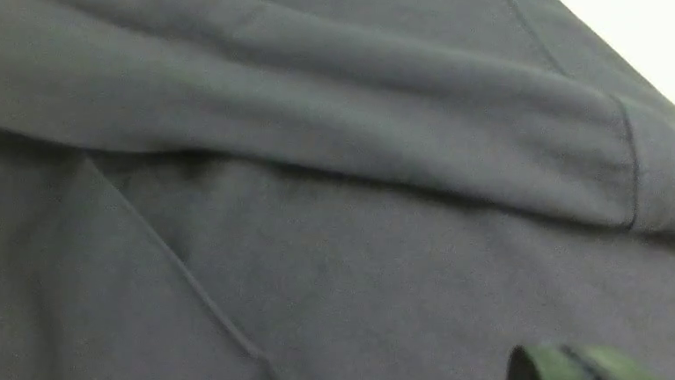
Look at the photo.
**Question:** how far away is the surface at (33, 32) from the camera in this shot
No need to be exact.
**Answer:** 306 millimeters.

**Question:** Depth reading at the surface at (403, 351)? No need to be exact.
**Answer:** 317 millimeters.

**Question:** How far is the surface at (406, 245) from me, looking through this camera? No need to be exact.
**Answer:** 329 millimeters.

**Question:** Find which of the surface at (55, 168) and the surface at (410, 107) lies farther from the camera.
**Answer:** The surface at (410, 107).

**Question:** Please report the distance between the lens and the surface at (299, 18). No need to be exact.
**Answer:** 341 millimeters.

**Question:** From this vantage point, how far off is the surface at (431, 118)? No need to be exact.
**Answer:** 347 millimeters.

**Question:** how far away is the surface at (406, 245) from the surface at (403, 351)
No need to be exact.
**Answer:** 43 millimeters.

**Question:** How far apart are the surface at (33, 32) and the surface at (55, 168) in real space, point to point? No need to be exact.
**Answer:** 55 millimeters.

